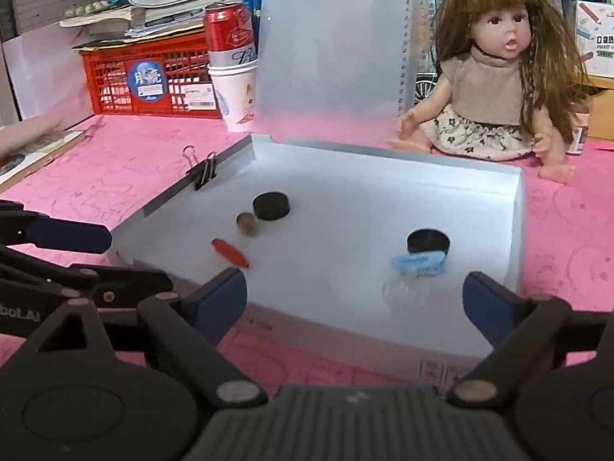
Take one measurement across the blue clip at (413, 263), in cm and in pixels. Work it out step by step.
Actual span ~ 3.8 cm
Opposite edges: (391, 266), (444, 261)
Span in pixels = sqrt((444 - 391)**2 + (266 - 261)**2) = 53 px
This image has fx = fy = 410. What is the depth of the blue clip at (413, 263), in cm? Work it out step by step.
Distance from the camera = focal length * actual span / span in pixels = 410 * 3.8 / 53 = 29.4 cm
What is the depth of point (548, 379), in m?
0.055
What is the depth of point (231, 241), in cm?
33.1
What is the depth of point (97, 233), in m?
0.214
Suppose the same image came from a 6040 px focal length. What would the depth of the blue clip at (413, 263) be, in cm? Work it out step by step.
Distance from the camera = focal length * actual span / span in pixels = 6040 * 3.8 / 53 = 433.1 cm
